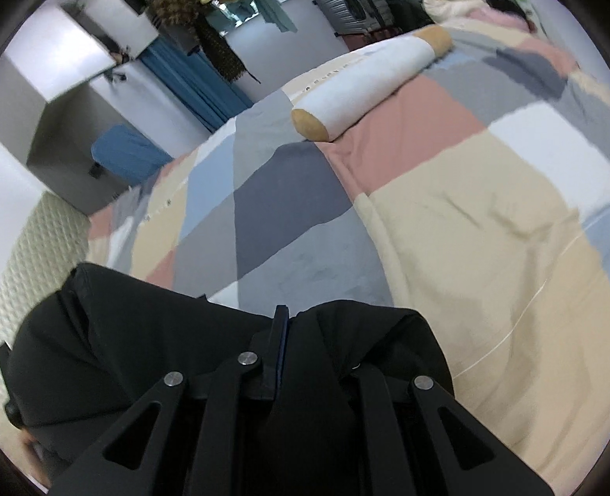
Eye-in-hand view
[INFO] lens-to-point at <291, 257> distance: 10.2 inches
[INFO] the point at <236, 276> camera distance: 11.5 inches
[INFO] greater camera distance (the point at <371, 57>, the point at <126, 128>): the point at <126, 128>
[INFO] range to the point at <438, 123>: 9.5 inches
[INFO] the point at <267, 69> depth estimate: 63.4 inches
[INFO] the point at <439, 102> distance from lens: 10.1 inches
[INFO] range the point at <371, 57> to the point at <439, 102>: 5.4 inches
